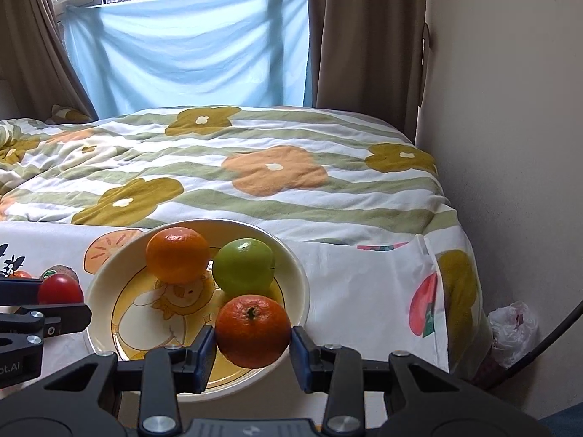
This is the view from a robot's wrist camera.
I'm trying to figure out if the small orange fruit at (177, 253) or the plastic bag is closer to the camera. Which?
Going with the small orange fruit.
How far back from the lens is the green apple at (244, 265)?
Depth: 0.264m.
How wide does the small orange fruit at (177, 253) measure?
My estimate is 0.061m.
